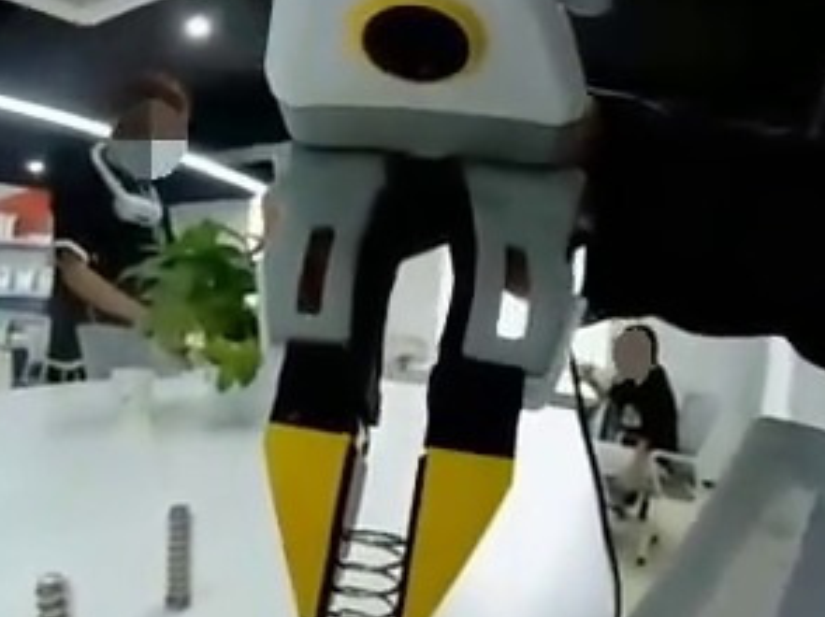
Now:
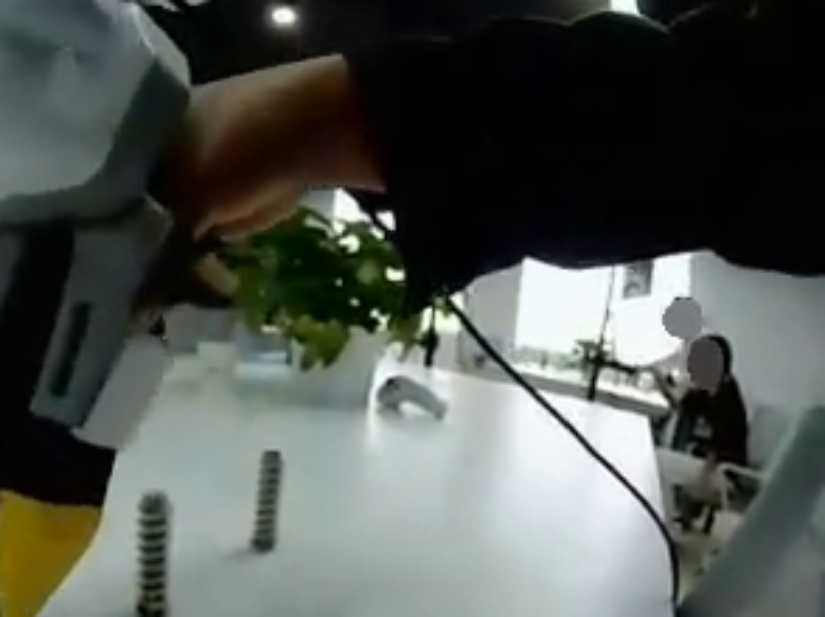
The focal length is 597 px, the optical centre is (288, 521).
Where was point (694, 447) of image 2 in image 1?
[623, 436]
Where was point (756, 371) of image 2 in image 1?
[683, 359]
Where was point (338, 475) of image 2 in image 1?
[258, 504]
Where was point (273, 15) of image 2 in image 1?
[186, 27]
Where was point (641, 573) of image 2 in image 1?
[580, 587]
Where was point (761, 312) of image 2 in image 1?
hidden
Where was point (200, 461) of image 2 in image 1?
[116, 499]
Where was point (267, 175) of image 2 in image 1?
moved
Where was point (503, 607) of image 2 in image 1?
out of view
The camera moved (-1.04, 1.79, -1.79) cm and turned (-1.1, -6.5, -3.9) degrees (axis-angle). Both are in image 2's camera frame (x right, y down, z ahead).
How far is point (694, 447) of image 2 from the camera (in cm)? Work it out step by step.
In image 1: (623, 436)
Lens distortion: too large to triangulate
Estimated depth ≈ 285.3 cm
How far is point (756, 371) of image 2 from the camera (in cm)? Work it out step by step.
In image 1: (683, 359)
Lens distortion: too large to triangulate
Estimated depth ≈ 310.3 cm
